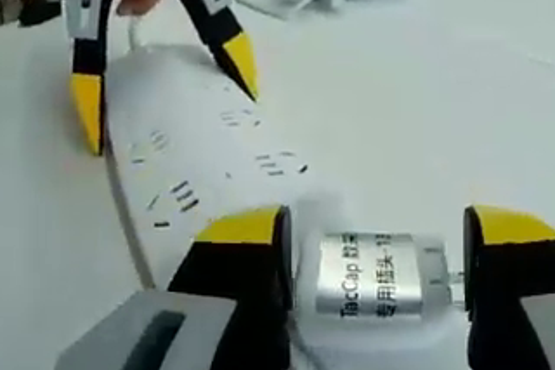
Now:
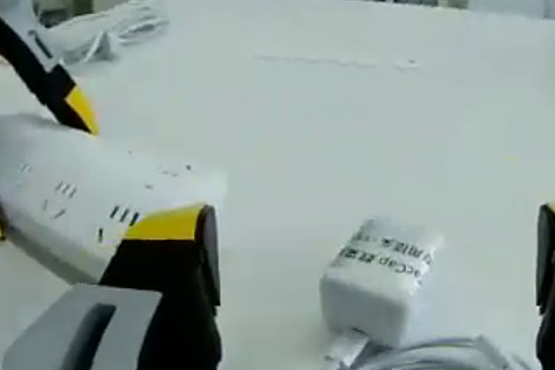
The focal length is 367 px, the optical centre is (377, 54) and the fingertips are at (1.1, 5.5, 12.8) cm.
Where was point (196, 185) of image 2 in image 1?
[279, 186]
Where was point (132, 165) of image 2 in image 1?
[222, 143]
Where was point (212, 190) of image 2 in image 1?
[295, 191]
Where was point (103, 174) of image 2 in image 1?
[190, 141]
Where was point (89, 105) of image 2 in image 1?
[253, 56]
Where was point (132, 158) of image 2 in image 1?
[228, 134]
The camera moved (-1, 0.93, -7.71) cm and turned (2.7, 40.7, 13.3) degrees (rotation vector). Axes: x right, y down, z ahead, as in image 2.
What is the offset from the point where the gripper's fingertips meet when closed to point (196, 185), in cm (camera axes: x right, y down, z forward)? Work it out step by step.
Match in image 1: (279, 186)
Lens distortion: too large to triangulate
Estimated depth ≈ 16.5 cm
Right of the camera ≈ -9.3 cm
Down from the camera ≈ 6.7 cm
From the fingertips = (right, down, depth) - fingertips = (-9.3, 6.7, 16.5) - (1.1, 5.5, 12.8) = (-10.4, 1.2, 3.7) cm
Would closing now pinch that exact spot? no
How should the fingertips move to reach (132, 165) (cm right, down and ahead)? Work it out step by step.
Match in image 1: (222, 143)
Lens distortion: too large to triangulate
Estimated depth ≈ 15.9 cm
Right of the camera ≈ -13.2 cm
Down from the camera ≈ 6.0 cm
From the fingertips = (right, down, depth) - fingertips = (-13.2, 6.0, 15.9) - (1.1, 5.5, 12.8) = (-14.3, 0.5, 3.1) cm
Would closing now pinch that exact spot? no
